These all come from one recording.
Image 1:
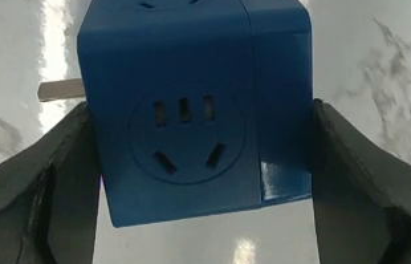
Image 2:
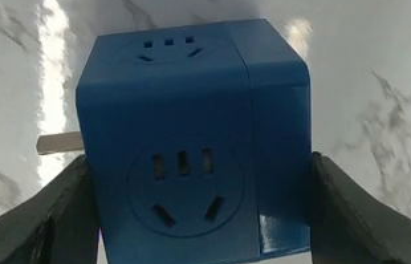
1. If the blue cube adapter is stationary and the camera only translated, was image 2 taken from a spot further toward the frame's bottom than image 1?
no
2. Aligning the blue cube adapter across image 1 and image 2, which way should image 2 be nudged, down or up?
up
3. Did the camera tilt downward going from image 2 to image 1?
yes
